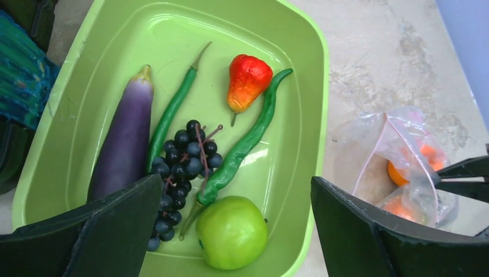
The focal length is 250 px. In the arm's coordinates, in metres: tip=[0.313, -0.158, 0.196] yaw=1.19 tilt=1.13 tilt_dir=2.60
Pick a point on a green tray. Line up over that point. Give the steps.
Green tray: at (150, 40)
Going straight down, the gripper lands at: (197, 193)
Error right in the image ≈ -0.074 m
Error up in the image ≈ 0.201 m
Image right, in the arm's axes = (cos(yaw), sin(yaw)) = (cos(1.19), sin(1.19)) = (0.372, 0.928)
Image up, in the arm's axes = (-sin(yaw), cos(yaw)) = (-0.928, 0.372)
Move = error right × image right + error up × image up = -0.074 × (0.372, 0.928) + 0.201 × (-0.928, 0.372) = (-0.214, 0.006) m
Goal = tip + move = (0.313, -0.158) + (-0.214, 0.006) = (0.099, -0.152) m
Distance to move = √((-0.214)² + 0.006²) = 0.214 m
Lined up to begin with (within 0.02 m)? 0.214 ≥ 0.02, so no
